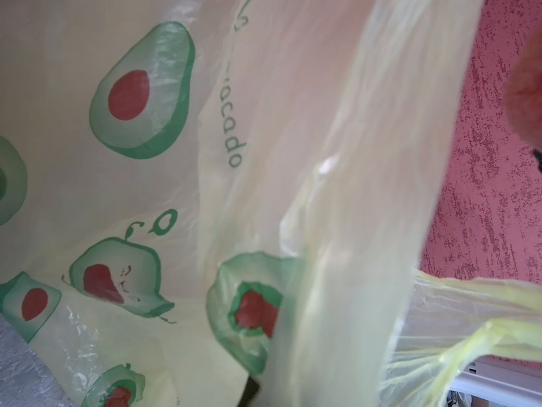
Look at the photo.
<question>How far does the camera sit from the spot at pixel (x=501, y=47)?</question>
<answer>about 0.503 meters</answer>
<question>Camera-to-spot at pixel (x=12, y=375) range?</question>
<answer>about 0.168 meters</answer>
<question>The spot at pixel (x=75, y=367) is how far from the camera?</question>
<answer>about 0.185 meters</answer>
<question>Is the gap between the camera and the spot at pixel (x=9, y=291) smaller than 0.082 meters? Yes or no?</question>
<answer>no</answer>
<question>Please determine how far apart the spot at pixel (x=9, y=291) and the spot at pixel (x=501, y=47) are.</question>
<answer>about 0.883 meters</answer>
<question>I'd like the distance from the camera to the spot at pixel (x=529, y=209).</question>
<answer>about 0.512 meters</answer>
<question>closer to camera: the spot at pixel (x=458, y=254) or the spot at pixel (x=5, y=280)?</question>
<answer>the spot at pixel (x=5, y=280)</answer>
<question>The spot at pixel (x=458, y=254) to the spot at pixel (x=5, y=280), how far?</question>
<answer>about 0.840 meters</answer>
